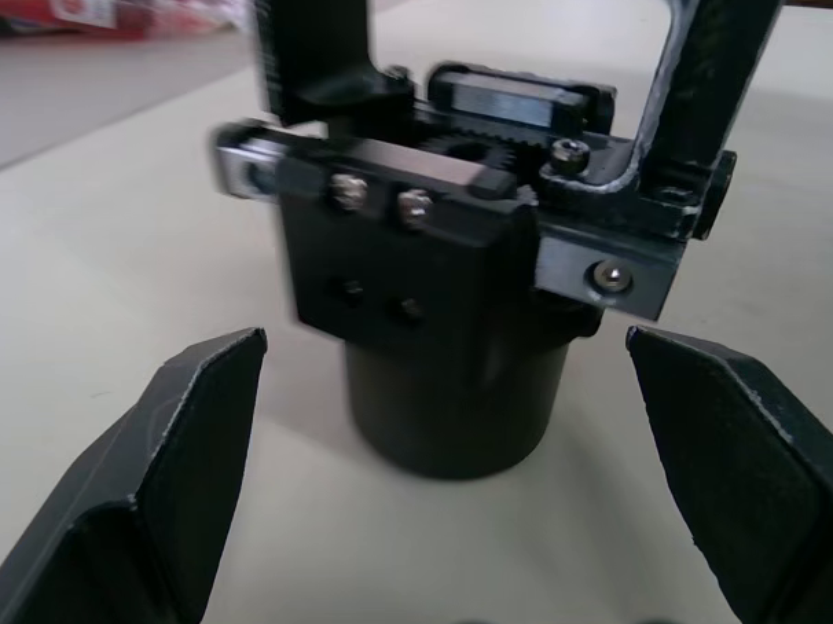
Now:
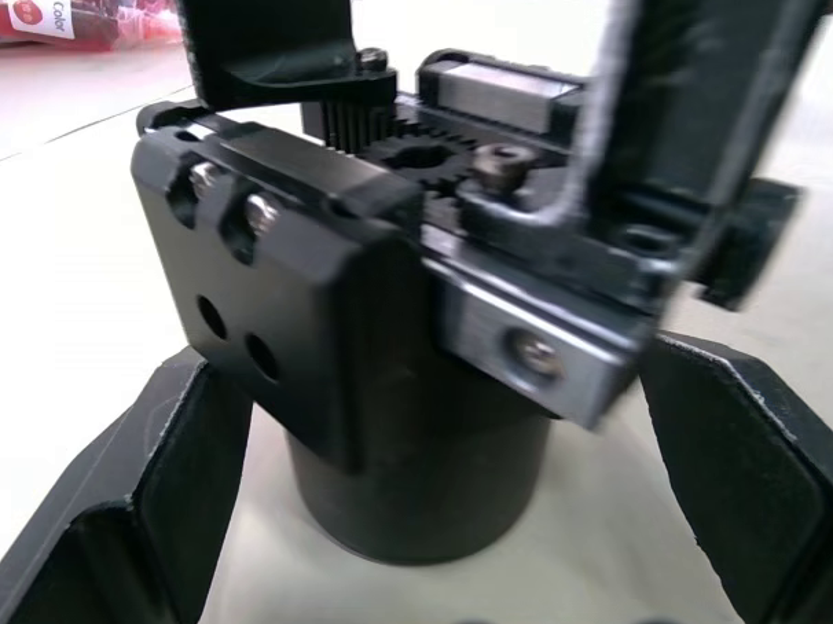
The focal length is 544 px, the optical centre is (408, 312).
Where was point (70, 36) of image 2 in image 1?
[109, 25]
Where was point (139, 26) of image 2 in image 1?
[174, 16]
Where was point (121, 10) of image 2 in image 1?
[157, 0]
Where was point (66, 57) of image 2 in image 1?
[103, 44]
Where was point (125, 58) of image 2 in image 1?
[159, 46]
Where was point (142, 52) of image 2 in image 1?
[174, 41]
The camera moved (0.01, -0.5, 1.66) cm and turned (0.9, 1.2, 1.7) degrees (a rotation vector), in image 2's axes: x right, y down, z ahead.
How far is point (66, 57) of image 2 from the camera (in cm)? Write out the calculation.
Match in image 1: (103, 44)
Lens distortion: small
Without the rotation = (103, 44) rotated by (-0.9, -1.2, -1.7) degrees = (82, 61)
Disparity in x = 82 - 66 = 16 px
Pixels from centre = 82 - 408 = -326 px
Depth = (focal length * move right - pixels from centre * move ahead) / disparity = (544 * 0.01 - (-326) * 1.66) / 16 = (5.44 - (-541.16)) / 16 = 546.6 / 16 = 34.2 cm
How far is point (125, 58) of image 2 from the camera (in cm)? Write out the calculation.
Match in image 1: (159, 46)
Lens distortion: small
Without the rotation = (159, 46) rotated by (-0.9, -1.2, -1.7) degrees = (139, 62)
Disparity in x = 139 - 125 = 14 px
Pixels from centre = 139 - 408 = -269 px
Depth = (focal length * move right - pixels from centre * move ahead) / disparity = (544 * 0.01 - (-269) * 1.66) / 14 = (5.44 - (-446.54)) / 14 = 451.98 / 14 = 32.3 cm
